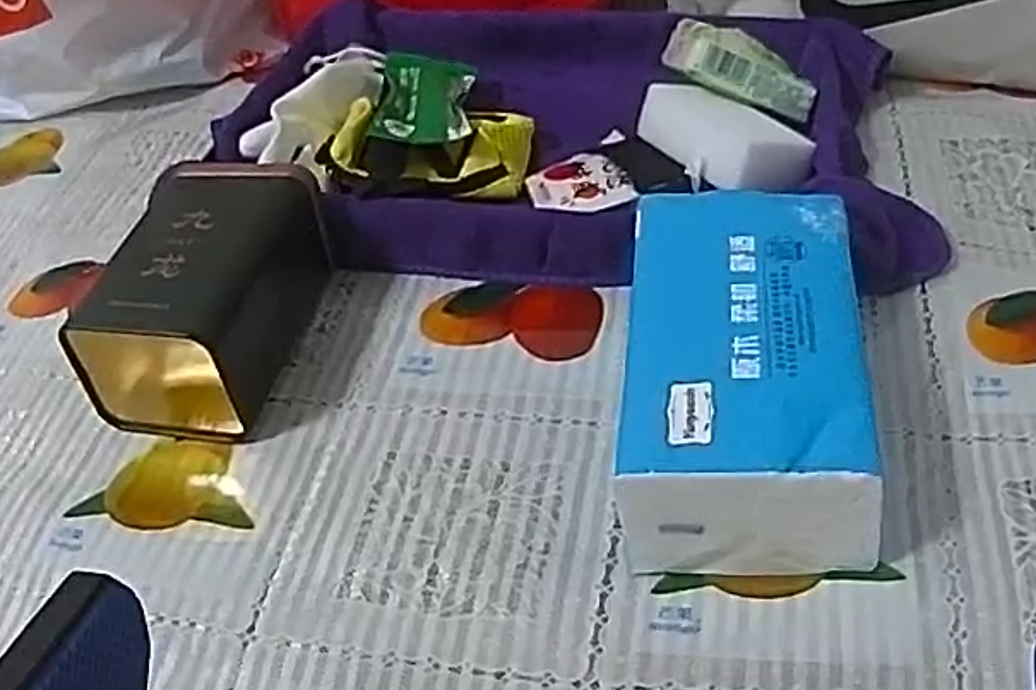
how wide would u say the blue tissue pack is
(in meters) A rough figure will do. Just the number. 0.08
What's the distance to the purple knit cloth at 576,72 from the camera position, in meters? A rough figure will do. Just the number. 0.64
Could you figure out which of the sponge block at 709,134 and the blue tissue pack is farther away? sponge block
